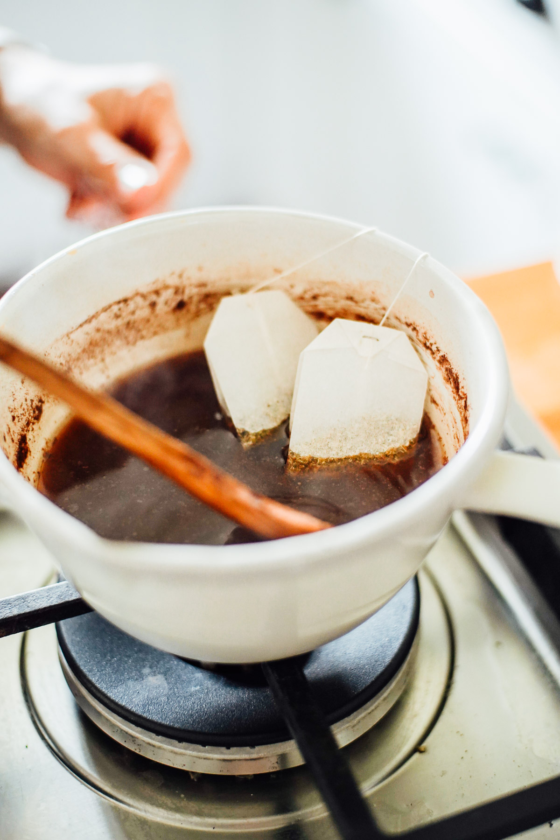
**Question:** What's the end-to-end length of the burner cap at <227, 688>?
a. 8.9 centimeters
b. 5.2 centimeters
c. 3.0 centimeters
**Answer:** a.

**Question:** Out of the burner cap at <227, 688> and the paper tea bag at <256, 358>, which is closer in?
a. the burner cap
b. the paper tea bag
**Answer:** a.

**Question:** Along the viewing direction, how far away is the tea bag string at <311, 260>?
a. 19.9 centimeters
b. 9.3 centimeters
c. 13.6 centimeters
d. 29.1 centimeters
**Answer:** d.

